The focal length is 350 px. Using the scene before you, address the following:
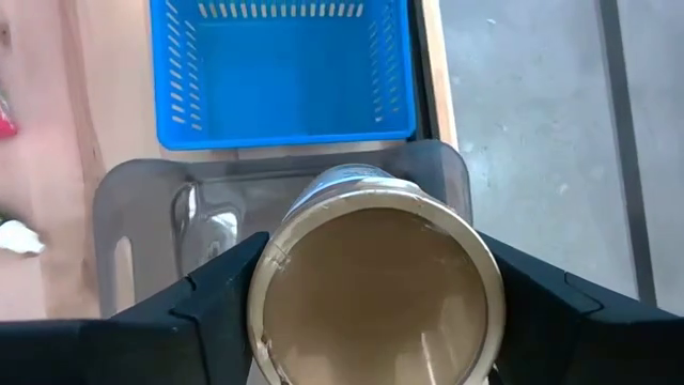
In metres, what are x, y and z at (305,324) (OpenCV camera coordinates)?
(-0.008, 0.031, 0.081)

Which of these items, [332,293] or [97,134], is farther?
[97,134]

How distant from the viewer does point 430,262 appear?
0.079 metres

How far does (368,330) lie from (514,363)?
3.4cm

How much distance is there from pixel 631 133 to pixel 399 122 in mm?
1478

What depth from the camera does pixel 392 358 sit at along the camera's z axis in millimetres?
83

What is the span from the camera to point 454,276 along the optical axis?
0.079m

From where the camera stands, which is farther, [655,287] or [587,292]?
[655,287]

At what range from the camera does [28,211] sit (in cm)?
23.5

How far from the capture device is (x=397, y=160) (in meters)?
0.211

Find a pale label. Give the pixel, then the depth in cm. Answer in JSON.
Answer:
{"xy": [374, 283], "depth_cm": 8.0}

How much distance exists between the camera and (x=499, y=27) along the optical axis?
3.923ft

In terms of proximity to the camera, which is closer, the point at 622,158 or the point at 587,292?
the point at 587,292

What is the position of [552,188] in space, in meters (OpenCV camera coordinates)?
(0.744, -0.006, 1.208)

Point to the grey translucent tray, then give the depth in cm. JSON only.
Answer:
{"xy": [139, 203], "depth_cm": 20.2}

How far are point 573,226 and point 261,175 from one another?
1312mm

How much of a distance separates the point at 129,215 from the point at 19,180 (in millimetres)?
108

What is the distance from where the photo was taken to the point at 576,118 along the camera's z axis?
4.038 ft

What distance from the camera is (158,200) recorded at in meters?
0.236
